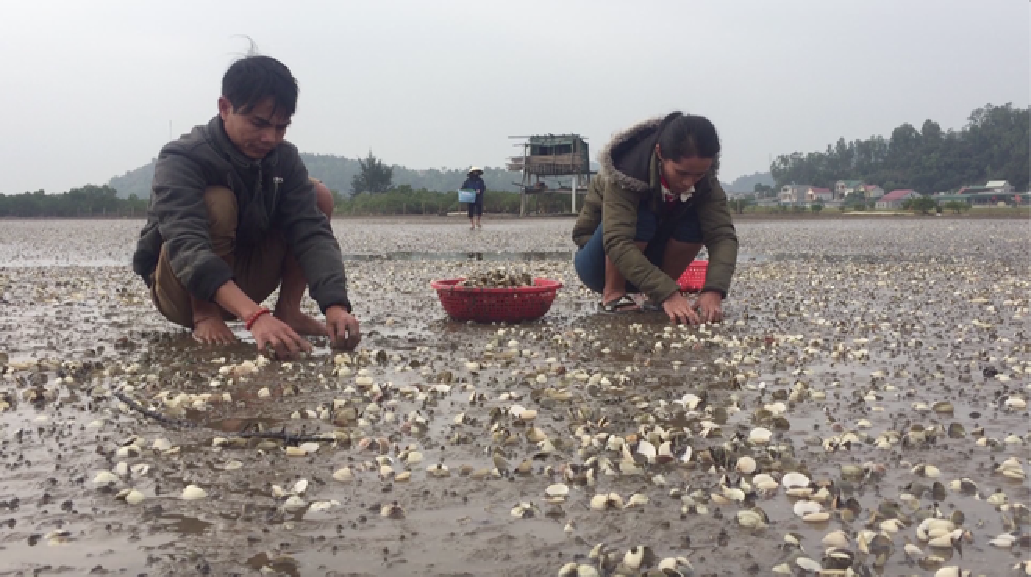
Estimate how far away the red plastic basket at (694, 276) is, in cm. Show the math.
Edges: (694, 259), (694, 293)
Actual size ~ 29.5 cm
Size in pixels = 293 - 259 = 34 px
Focal length ~ 870 px
Depth = focal length * actual size / size in pixels = 870 * 29.5 / 34 = 754.9 cm
